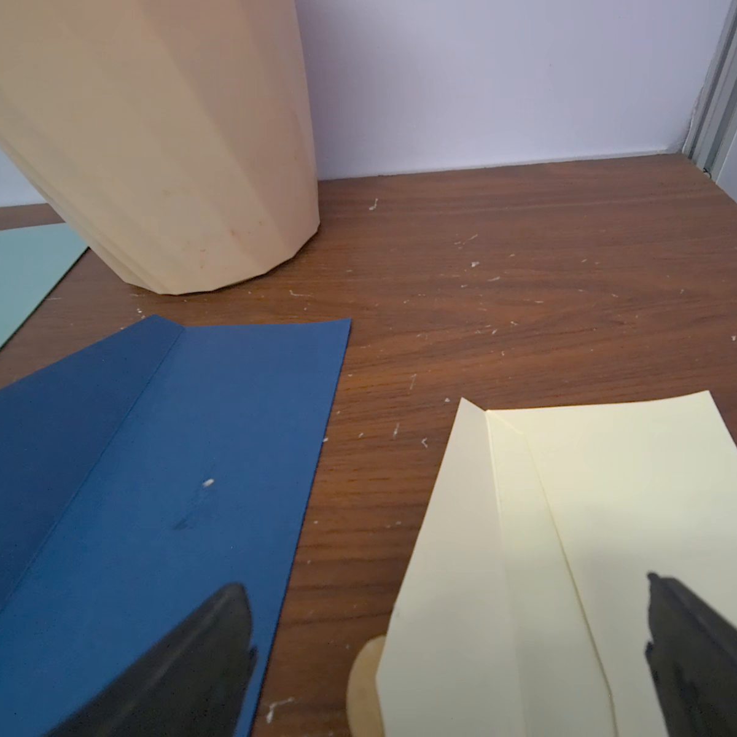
The cream envelope at (623, 499) sits 19 cm from the camera.
With respect to the gripper tips, the lateral displacement of the cream envelope at (623, 499) is 9 cm to the right.
